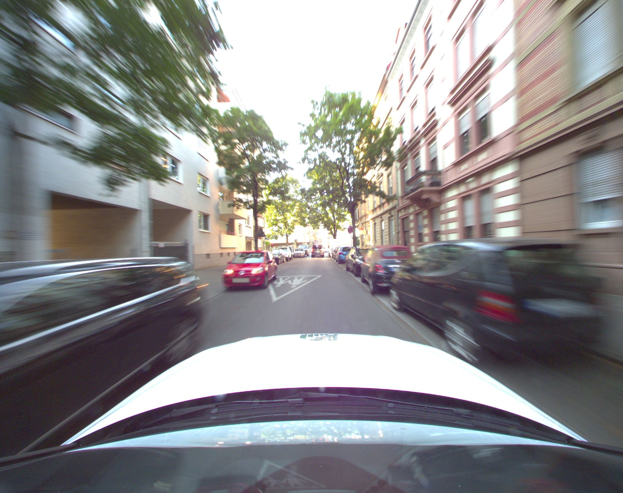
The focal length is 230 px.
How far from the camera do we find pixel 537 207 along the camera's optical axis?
699cm

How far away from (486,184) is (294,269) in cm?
1187

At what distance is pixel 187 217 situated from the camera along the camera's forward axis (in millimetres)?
15608

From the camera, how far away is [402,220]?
1820cm

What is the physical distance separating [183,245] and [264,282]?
9.43 meters

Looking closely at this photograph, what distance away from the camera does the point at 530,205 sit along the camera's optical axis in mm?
7205

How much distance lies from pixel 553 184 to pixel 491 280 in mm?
6356

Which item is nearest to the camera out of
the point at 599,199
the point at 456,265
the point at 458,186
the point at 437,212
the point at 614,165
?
the point at 456,265

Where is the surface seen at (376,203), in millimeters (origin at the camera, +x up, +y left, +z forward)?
(4467, -6655, 25544)

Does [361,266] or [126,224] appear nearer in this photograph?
[361,266]

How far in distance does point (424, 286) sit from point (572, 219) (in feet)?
18.2

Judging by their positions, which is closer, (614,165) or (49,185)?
(614,165)

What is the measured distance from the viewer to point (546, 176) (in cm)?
669

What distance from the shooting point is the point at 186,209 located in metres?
15.1

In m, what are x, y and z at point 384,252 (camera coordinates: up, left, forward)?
(-0.22, -2.16, 7.38)

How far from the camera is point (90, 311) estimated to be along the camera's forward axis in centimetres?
202

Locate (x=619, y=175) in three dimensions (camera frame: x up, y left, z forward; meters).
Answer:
(1.50, -6.58, 5.06)

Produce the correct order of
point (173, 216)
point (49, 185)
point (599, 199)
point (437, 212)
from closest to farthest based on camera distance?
1. point (599, 199)
2. point (49, 185)
3. point (437, 212)
4. point (173, 216)

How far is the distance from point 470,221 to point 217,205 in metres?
17.9

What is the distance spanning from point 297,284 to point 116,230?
29.8 ft

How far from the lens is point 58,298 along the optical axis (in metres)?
3.01

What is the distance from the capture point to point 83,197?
27.6 ft
